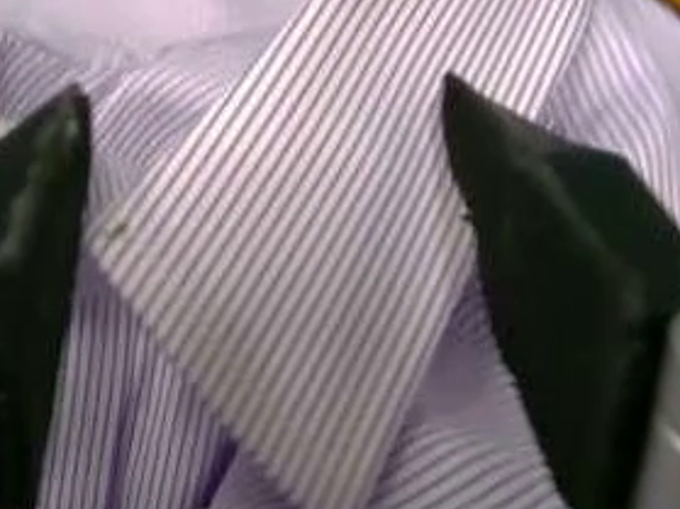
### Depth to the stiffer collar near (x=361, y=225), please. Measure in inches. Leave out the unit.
5.7

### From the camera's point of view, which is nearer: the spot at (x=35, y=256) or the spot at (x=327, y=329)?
spot at (x=35, y=256)

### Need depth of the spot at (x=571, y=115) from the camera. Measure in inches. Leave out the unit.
7.1

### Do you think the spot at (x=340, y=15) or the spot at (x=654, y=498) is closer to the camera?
spot at (x=654, y=498)

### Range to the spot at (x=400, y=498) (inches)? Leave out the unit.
5.9

